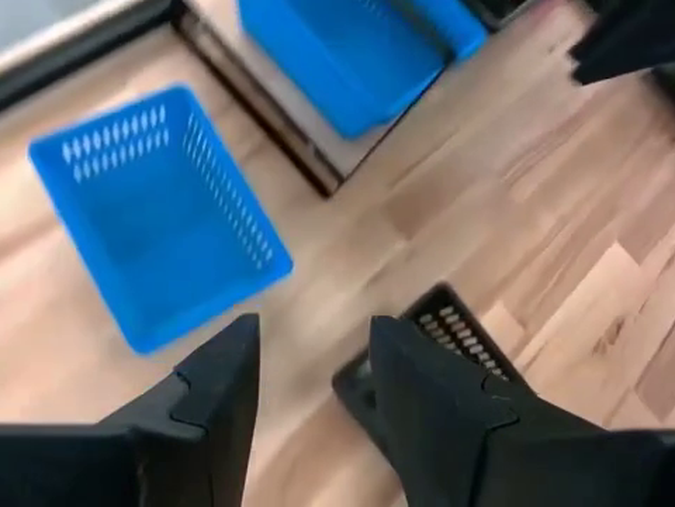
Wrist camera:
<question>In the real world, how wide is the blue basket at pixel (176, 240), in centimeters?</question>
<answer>11.5 centimetres</answer>
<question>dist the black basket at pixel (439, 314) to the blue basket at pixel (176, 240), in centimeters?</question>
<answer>20.6 centimetres</answer>
